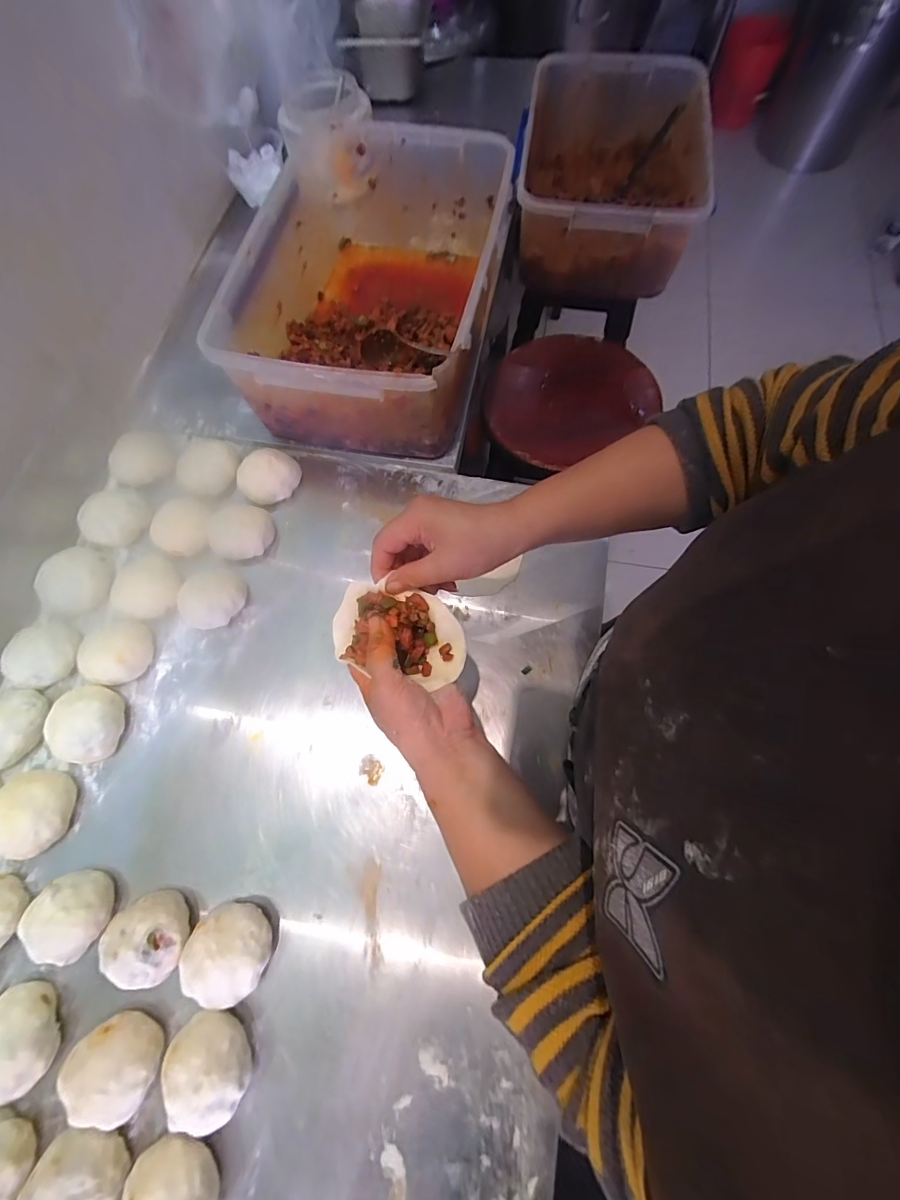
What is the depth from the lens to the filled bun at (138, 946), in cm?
43.1
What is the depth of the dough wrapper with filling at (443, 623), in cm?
37.1
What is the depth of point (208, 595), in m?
0.538
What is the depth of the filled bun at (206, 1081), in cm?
39.5
